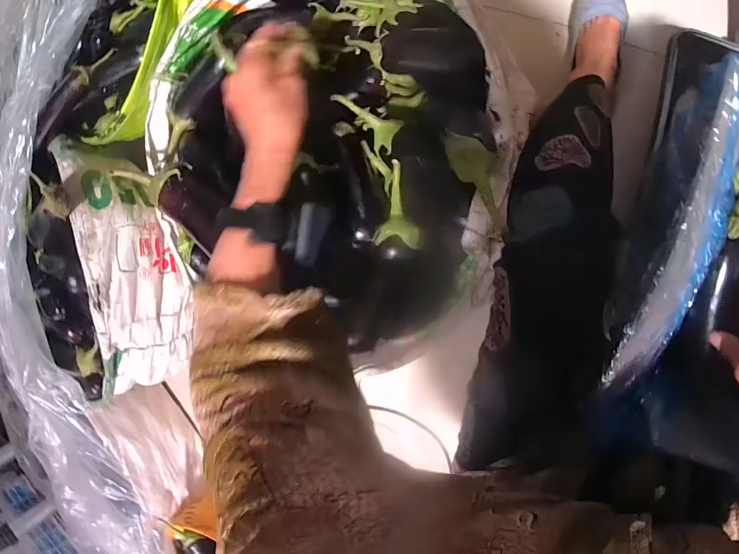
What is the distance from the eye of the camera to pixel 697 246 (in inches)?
10.64

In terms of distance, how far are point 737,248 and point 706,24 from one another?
44.7 cm

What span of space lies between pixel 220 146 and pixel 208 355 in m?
0.380

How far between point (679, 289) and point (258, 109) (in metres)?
0.390

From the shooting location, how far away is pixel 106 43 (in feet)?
2.180

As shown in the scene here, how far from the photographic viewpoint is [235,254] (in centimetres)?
34.6

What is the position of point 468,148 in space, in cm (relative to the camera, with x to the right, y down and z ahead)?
(8.7, -11.4, 36.9)

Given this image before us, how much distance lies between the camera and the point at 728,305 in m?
0.321

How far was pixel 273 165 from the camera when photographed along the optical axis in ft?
1.201

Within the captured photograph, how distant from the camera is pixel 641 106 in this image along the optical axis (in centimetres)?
53.4

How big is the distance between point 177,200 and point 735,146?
578 millimetres

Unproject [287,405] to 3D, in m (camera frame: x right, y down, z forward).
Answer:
(-0.063, 0.097, 0.315)

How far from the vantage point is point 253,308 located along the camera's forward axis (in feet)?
1.100

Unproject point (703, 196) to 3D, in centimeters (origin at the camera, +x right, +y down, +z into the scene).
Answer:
(24.2, -5.0, 24.4)

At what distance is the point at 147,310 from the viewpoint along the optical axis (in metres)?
0.768

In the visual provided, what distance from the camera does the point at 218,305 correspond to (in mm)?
332
